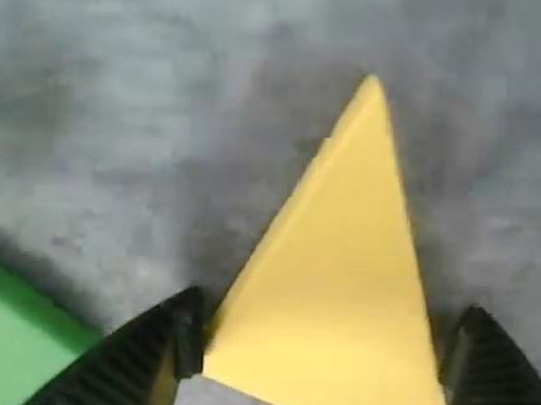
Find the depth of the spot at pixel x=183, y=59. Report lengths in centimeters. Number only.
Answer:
9.2
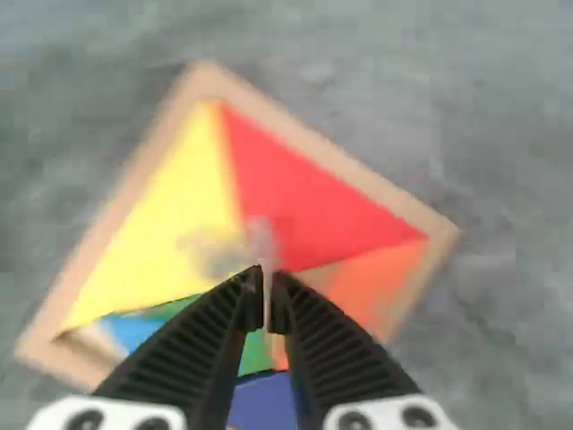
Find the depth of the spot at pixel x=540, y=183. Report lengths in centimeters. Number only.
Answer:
17.5
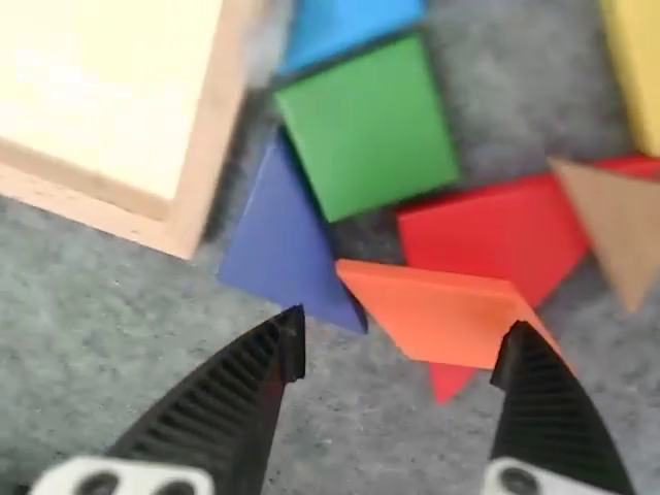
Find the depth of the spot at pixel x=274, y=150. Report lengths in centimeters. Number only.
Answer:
11.6
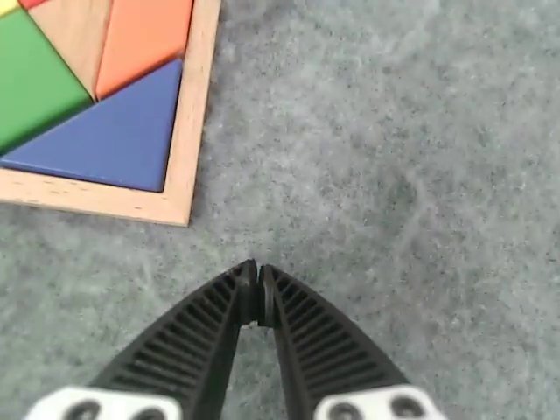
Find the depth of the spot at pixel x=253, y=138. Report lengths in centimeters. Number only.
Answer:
15.0
